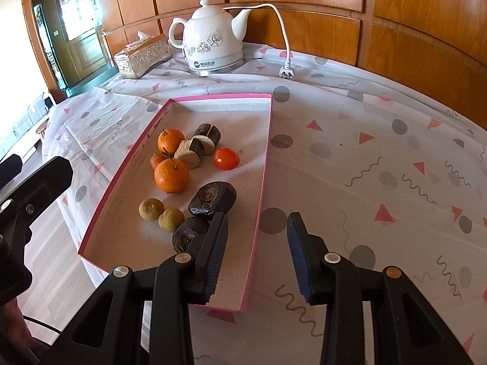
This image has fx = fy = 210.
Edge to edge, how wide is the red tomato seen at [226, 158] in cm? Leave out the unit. 3.3
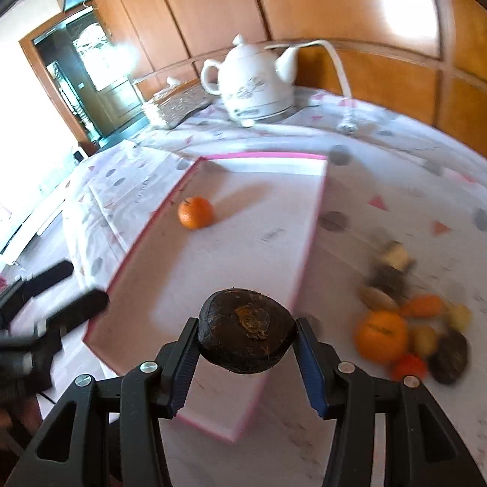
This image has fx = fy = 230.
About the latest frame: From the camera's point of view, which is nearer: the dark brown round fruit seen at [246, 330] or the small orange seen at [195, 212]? dark brown round fruit
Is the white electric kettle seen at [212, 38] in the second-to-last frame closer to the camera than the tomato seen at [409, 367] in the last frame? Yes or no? no
